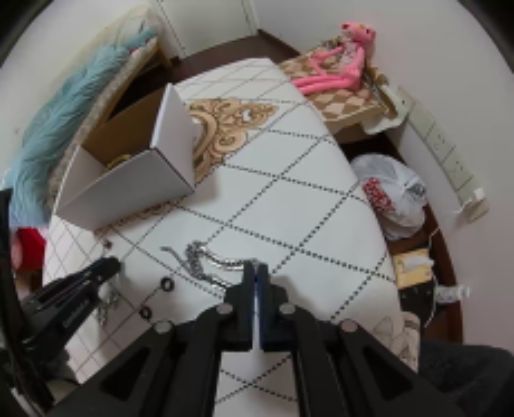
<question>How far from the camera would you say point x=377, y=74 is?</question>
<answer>43.4 centimeters</answer>
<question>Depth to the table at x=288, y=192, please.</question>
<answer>16.8 centimeters</answer>
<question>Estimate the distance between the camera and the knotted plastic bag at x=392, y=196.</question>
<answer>39.4 centimeters</answer>
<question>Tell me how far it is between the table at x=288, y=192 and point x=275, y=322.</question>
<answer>11.6 centimeters</answer>
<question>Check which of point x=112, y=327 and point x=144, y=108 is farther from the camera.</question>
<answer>Point x=144, y=108</answer>
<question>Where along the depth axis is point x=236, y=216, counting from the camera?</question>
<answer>17.0 centimeters</answer>
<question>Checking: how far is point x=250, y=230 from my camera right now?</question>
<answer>16.2 centimeters</answer>
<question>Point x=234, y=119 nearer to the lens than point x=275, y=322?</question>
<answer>No</answer>
